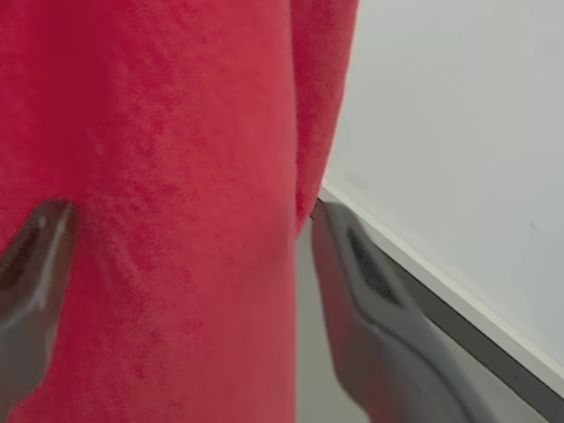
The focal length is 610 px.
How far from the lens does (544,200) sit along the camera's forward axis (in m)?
0.525

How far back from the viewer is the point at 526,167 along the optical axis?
0.524 m

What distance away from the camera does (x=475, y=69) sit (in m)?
0.519

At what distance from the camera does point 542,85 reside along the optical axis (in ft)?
1.649
